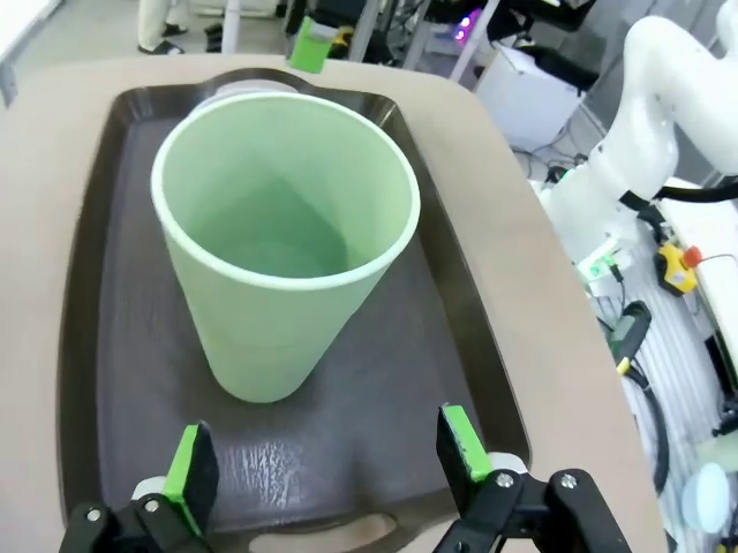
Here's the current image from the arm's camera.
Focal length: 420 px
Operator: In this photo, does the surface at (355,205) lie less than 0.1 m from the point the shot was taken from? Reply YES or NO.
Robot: NO
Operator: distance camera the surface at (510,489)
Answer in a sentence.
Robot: The camera is 0.096 m from the surface at (510,489).
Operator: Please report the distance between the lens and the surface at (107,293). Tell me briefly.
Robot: 0.253 m or so.
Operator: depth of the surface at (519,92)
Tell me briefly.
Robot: Close to 1.773 m.
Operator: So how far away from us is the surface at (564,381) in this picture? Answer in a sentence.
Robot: I'd say 0.322 m.
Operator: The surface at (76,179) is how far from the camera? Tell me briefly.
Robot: 0.296 m.
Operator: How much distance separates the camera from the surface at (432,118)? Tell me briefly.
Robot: Maybe 0.471 m.
